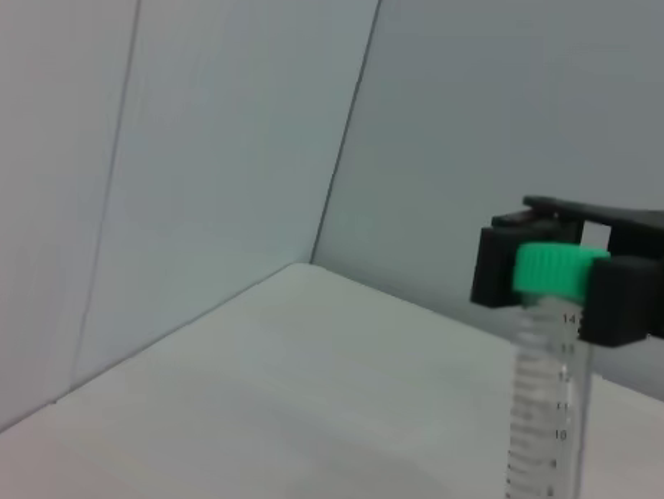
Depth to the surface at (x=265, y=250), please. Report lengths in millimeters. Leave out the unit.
788

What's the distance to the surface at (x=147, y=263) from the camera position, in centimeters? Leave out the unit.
59.2

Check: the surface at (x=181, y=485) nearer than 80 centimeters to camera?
Yes

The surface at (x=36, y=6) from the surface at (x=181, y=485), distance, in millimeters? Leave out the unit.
272

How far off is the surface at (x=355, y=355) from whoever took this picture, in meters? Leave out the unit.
0.725

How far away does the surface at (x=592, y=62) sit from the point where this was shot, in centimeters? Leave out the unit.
76.9

